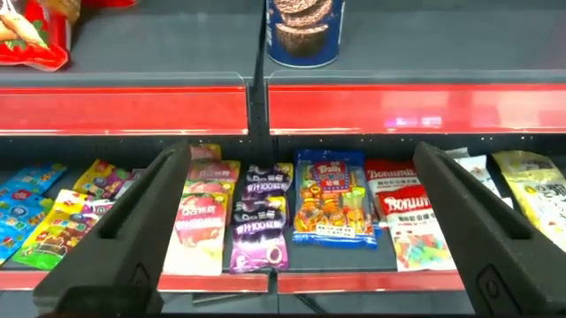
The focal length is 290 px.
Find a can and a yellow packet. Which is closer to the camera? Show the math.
Can: pixel (303, 27), depth ≈ 21.8 cm
Yellow packet: pixel (535, 179), depth ≈ 64.1 cm
Compare the depths: 21.8 < 64.1
Answer: can
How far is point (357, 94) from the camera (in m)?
0.230
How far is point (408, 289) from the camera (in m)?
0.557
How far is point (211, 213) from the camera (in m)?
0.583
